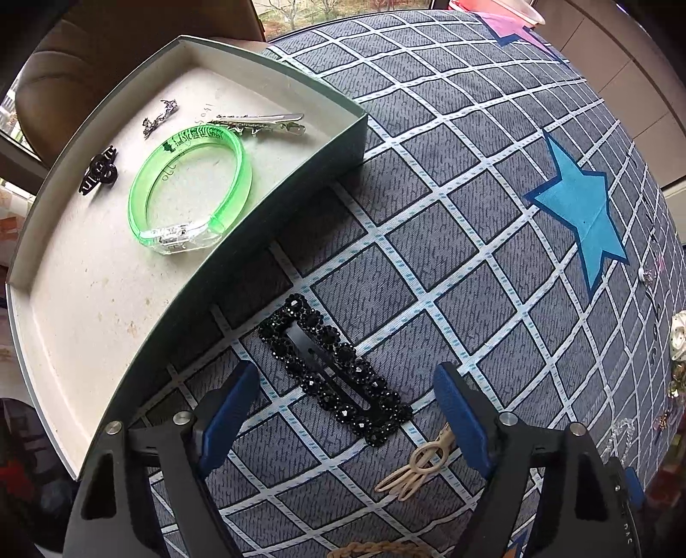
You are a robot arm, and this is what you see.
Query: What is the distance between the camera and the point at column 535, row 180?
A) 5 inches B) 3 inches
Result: A
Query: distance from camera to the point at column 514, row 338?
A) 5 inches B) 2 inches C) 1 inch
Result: A
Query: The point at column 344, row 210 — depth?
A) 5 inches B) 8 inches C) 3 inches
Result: A
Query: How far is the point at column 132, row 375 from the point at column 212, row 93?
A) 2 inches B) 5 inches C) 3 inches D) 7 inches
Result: D
